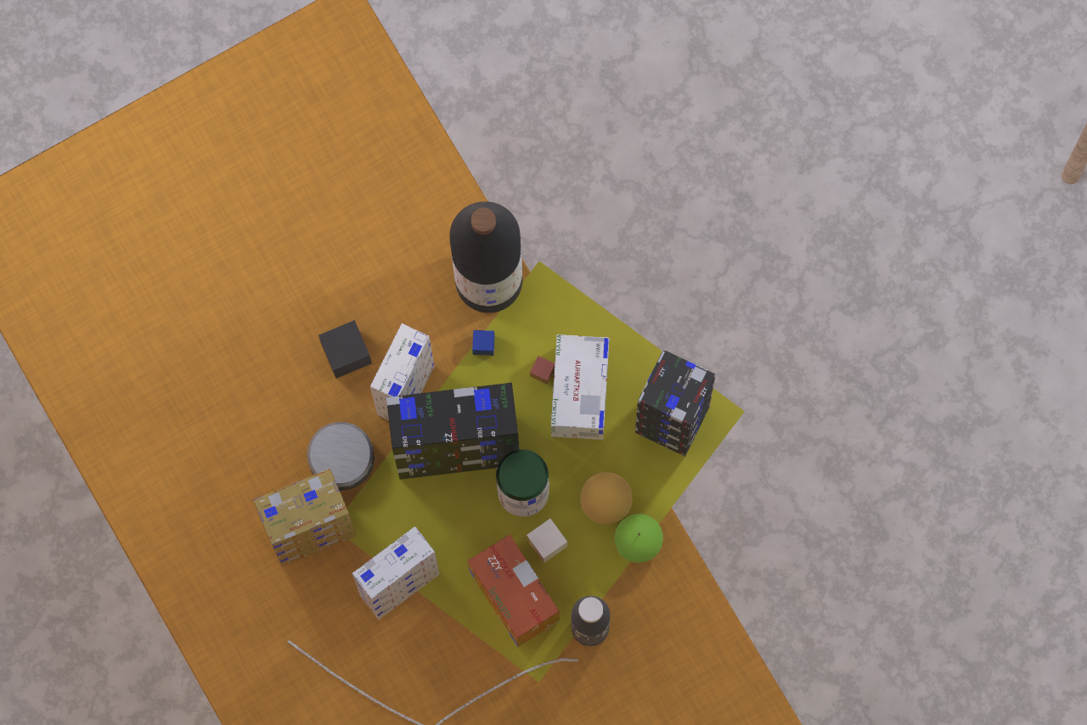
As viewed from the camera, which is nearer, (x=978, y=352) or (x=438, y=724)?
(x=438, y=724)

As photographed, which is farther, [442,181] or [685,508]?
[685,508]

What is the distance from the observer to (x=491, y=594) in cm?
457.6

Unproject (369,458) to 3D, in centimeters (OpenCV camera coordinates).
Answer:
(-22.2, 12.2, 466.2)

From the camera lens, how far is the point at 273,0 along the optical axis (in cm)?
564.7

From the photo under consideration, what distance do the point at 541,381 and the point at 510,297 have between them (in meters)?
0.117

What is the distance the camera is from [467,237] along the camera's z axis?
448.0 cm

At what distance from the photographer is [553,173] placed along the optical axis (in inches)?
219.81

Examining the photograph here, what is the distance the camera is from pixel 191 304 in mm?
4743

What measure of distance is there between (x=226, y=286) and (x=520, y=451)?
47.2 cm

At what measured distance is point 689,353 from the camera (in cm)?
552.1

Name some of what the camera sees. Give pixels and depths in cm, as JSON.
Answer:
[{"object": "ball", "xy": [606, 497], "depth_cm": 461.6}]

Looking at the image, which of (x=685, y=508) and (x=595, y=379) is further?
(x=685, y=508)

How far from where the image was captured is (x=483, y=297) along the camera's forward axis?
4.654 meters

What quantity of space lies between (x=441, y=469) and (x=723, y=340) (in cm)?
97.0

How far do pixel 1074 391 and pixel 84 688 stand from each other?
5.095 feet

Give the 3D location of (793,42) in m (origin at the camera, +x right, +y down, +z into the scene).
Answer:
(0.387, -0.496, 5.626)

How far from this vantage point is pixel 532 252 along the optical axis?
5.557 metres
